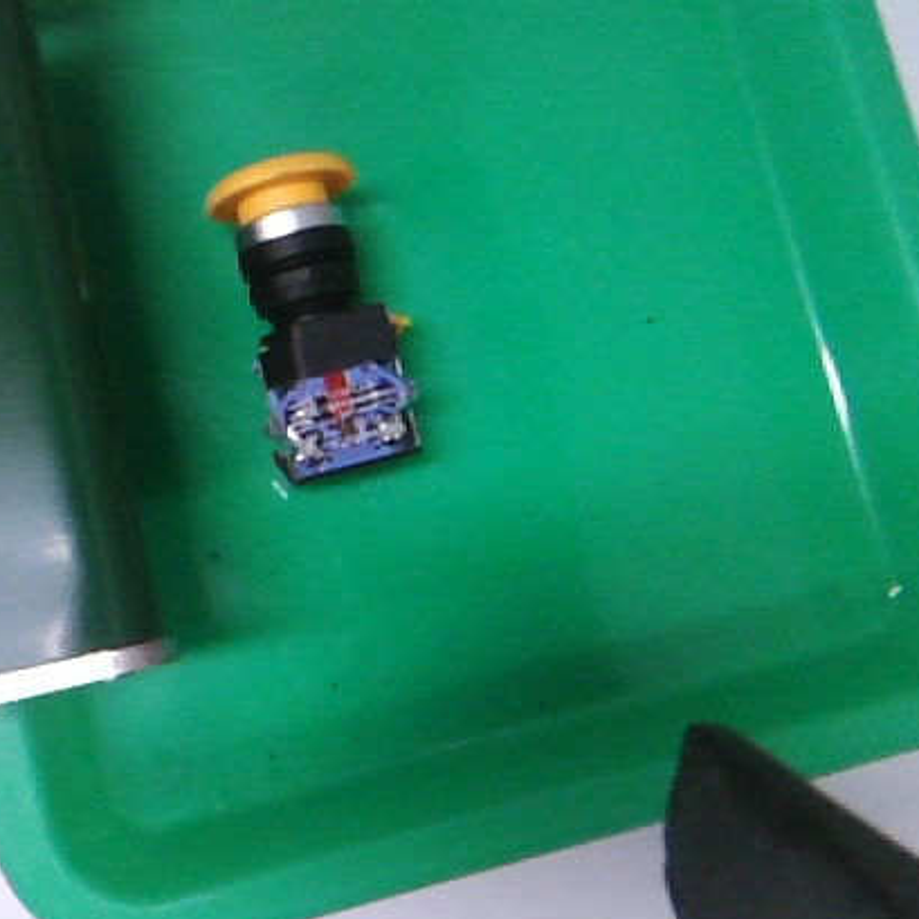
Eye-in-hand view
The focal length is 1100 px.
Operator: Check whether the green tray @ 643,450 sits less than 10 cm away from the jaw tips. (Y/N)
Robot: N.
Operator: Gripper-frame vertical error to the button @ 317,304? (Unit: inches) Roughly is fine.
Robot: Move 1 in up.
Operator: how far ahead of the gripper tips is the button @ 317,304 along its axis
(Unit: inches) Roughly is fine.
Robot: Looks like 7 in.
